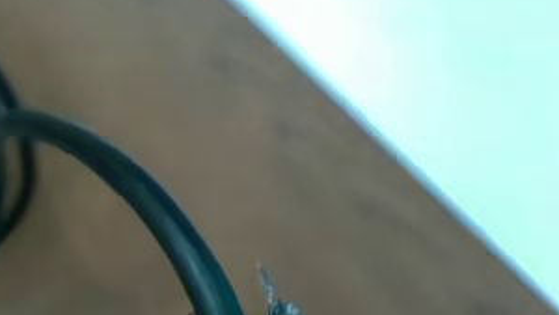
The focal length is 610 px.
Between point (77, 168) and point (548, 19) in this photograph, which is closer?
point (77, 168)

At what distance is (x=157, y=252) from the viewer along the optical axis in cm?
42.4

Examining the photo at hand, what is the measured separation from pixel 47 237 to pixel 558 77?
0.432 meters

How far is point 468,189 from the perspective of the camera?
24.21 inches

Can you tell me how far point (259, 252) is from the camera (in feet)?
1.546

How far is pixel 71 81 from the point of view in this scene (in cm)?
48.3

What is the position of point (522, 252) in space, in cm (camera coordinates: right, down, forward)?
(23.7, 9.2, 60.9)

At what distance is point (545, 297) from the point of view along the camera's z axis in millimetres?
611

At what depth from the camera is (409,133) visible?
0.627 meters

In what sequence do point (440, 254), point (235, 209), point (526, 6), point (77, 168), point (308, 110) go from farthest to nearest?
point (308, 110)
point (440, 254)
point (526, 6)
point (235, 209)
point (77, 168)

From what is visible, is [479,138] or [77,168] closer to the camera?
[77,168]

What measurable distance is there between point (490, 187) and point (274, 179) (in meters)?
0.221

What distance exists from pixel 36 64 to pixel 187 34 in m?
0.165

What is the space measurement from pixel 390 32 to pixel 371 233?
19.9cm

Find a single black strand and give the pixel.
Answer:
(120, 189)

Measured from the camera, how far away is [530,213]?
590 millimetres

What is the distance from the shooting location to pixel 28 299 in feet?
1.180

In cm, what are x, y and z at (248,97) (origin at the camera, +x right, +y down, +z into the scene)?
(-3.1, -5.8, 58.1)
